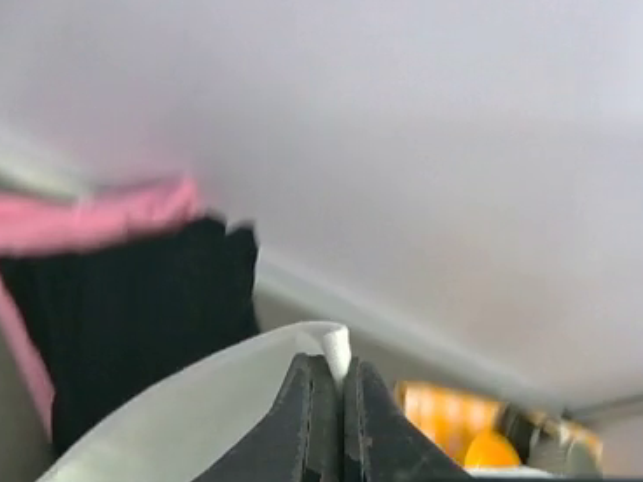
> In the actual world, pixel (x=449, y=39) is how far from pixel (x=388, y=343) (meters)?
Roughly 0.46m
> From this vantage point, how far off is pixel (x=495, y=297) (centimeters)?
Roughly 82cm
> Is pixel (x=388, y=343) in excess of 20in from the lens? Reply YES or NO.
YES
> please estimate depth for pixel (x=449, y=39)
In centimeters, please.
Roughly 50cm
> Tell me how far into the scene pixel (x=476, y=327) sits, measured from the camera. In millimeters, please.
Roughly 887mm
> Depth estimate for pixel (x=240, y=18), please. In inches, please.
Roughly 20in
